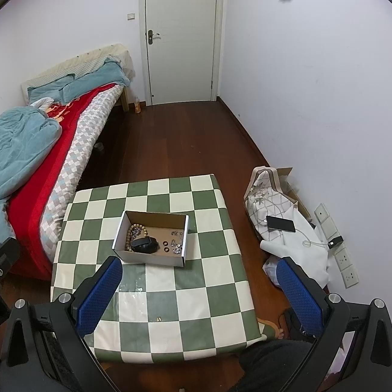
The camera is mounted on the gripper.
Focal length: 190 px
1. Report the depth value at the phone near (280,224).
Somewhere near 82.9 centimeters.
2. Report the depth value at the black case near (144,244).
Somewhere near 45.5 centimeters.
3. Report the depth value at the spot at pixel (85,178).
Somewhere near 132.5 centimeters.
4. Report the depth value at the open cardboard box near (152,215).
Somewhere near 49.9 centimeters.
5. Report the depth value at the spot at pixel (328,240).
Somewhere near 73.6 centimeters.
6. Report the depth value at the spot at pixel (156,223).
Somewhere near 52.3 centimeters.
